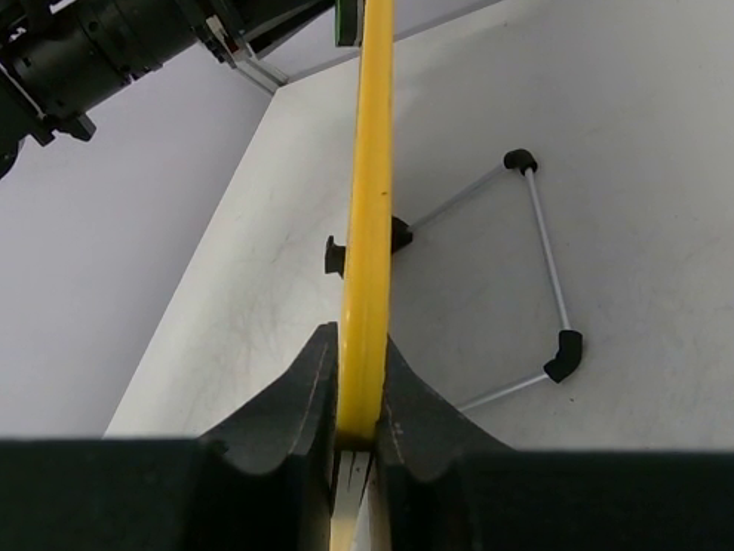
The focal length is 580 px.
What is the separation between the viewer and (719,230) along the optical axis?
25.2 centimetres

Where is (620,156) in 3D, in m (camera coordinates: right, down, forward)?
(0.136, -0.064, 0.311)

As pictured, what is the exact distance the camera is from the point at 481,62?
0.46m

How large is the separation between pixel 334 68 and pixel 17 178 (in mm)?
424

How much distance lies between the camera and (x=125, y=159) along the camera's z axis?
0.78m

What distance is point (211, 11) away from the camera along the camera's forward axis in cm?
33.7

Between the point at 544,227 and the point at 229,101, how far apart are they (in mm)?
646

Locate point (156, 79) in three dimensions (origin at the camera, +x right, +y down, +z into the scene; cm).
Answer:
(-29.2, -27.2, 79.1)

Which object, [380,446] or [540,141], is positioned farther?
[540,141]

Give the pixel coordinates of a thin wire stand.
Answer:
(539, 282)

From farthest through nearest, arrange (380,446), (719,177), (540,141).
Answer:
1. (540,141)
2. (719,177)
3. (380,446)

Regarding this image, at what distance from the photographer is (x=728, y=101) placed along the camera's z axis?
276 millimetres

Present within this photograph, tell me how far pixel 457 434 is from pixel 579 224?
0.827 ft

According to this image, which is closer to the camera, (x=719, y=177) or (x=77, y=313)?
(x=719, y=177)

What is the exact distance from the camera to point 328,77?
71.5 centimetres

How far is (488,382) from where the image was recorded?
12.17 inches

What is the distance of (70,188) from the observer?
2.461ft

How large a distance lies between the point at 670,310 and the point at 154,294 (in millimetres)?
718
